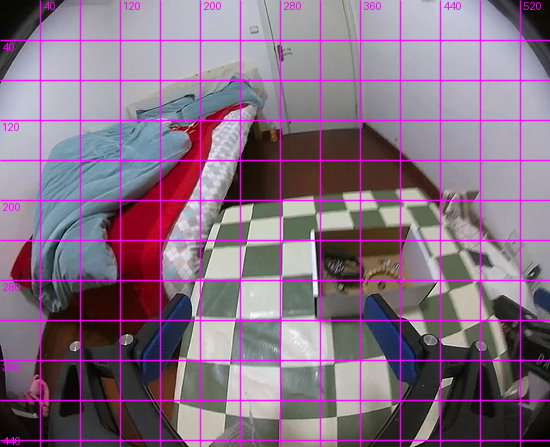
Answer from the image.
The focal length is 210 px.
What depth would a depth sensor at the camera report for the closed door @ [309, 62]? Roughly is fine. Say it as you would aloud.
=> One hundred fifty-six centimetres
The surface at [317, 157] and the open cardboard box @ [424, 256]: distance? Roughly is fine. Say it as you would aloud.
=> One hundred fifty-three centimetres
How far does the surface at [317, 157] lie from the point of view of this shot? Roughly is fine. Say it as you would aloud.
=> One hundred sixty-four centimetres
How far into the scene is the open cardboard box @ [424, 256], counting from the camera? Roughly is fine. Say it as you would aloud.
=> Twenty-six centimetres
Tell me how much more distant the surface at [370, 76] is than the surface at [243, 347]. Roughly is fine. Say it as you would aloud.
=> One hundred seventeen centimetres
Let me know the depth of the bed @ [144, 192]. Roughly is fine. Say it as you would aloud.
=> Fifty-seven centimetres
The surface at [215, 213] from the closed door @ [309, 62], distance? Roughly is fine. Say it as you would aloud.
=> One hundred ninety-seven centimetres
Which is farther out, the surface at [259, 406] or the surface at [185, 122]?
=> The surface at [185, 122]
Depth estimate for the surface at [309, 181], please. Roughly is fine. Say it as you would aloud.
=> One hundred thirty-eight centimetres
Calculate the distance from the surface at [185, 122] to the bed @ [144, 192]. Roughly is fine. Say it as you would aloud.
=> One hundred thirty centimetres
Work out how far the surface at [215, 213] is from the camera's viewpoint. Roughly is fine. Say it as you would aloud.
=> Fifty-nine centimetres
